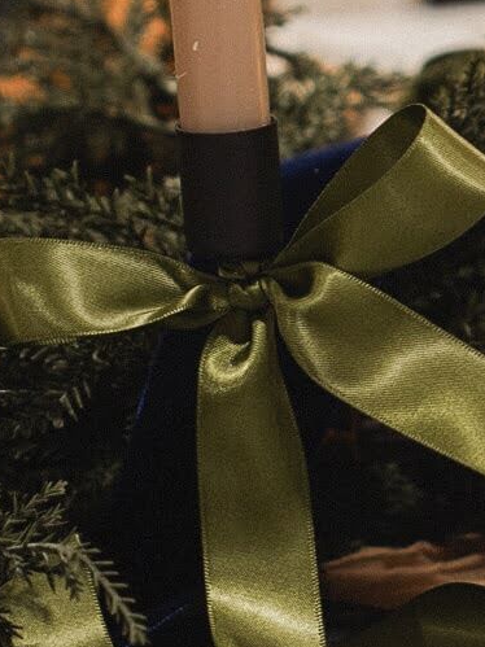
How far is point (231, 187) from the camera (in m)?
0.496
